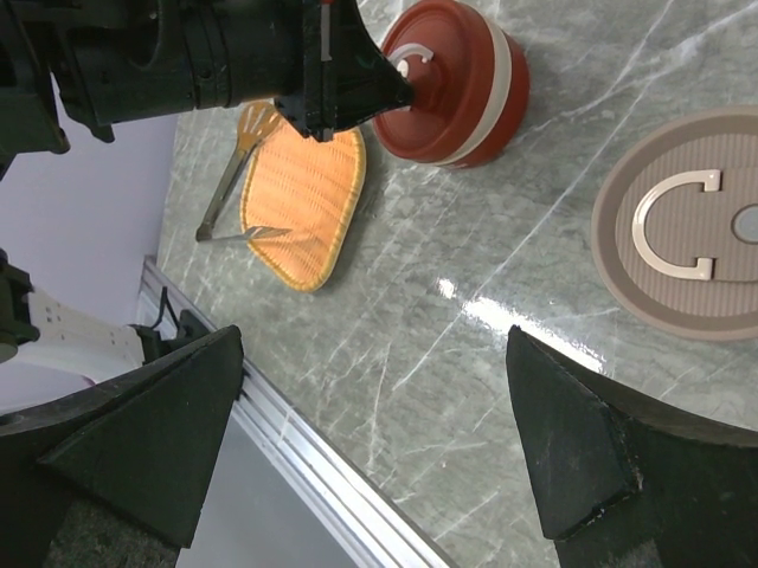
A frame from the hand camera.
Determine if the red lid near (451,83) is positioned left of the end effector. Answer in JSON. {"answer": false}
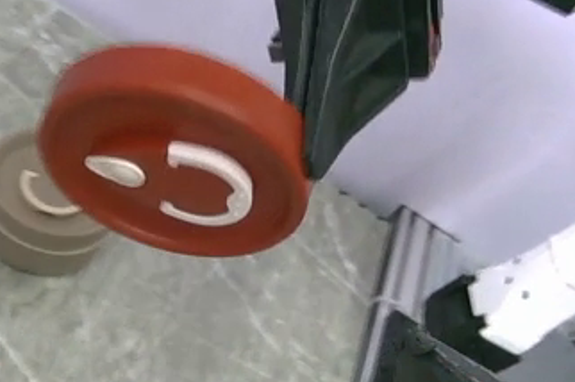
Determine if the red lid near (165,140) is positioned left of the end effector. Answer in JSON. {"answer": true}
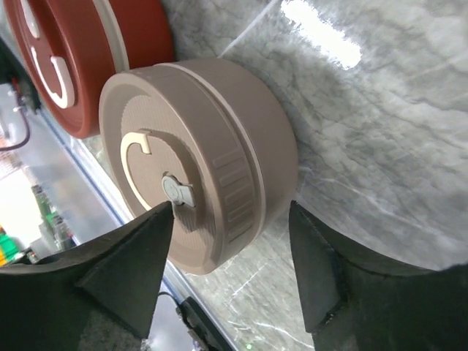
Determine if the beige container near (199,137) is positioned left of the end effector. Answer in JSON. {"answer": true}
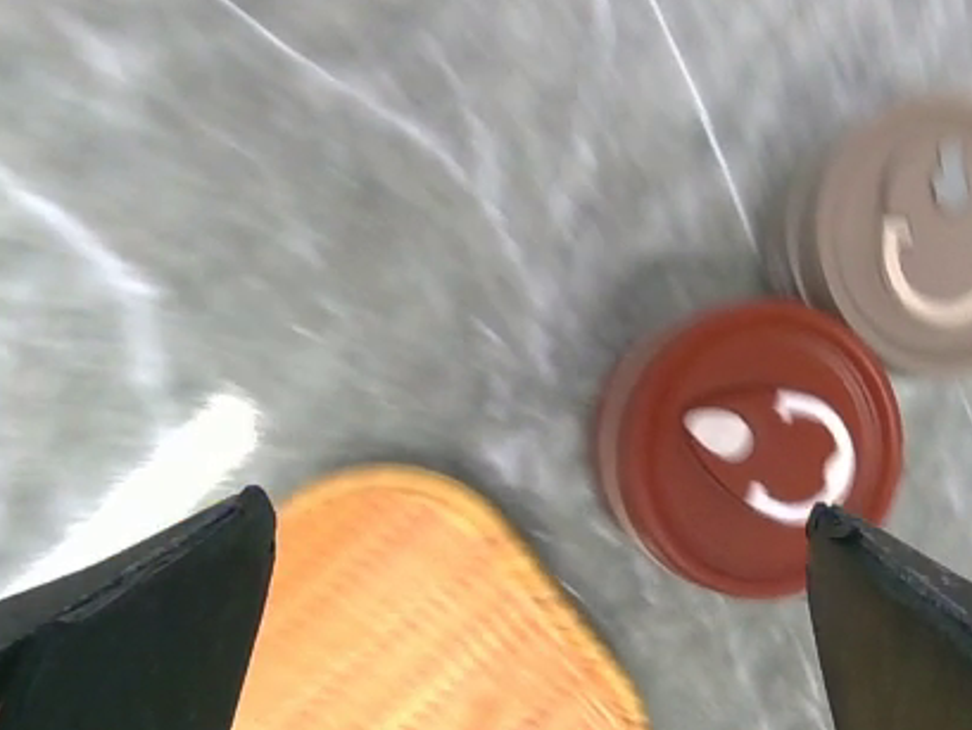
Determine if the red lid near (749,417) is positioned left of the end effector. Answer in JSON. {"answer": false}
